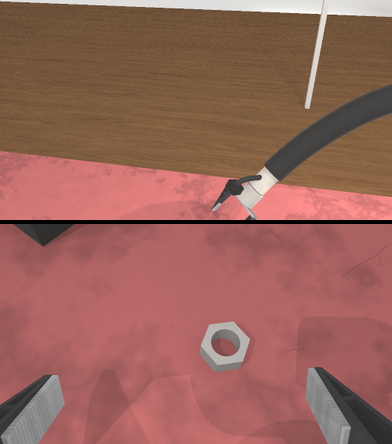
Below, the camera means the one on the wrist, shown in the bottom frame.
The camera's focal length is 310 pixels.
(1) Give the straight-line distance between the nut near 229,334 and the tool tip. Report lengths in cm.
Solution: approx. 4.1 centimeters
